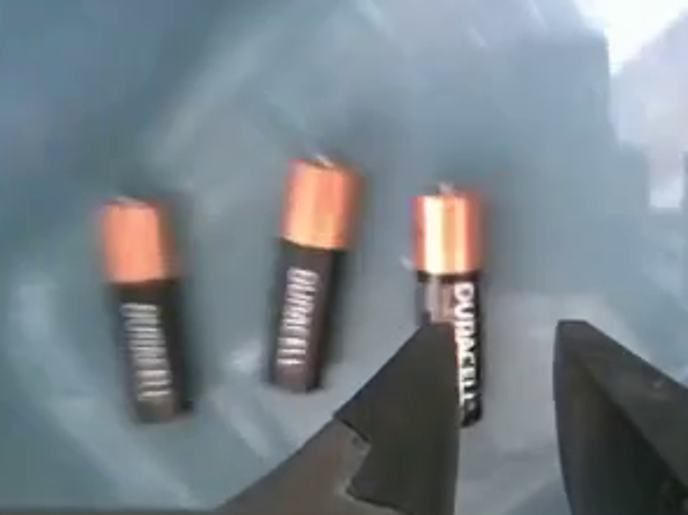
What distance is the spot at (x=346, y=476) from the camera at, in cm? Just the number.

6.5

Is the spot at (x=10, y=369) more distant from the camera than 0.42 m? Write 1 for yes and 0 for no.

0

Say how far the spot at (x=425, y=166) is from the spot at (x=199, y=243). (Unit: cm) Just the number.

5.7

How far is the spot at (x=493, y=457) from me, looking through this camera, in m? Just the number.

0.173

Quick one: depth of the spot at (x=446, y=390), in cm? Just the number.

9.2

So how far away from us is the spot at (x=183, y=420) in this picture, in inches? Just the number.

7.6

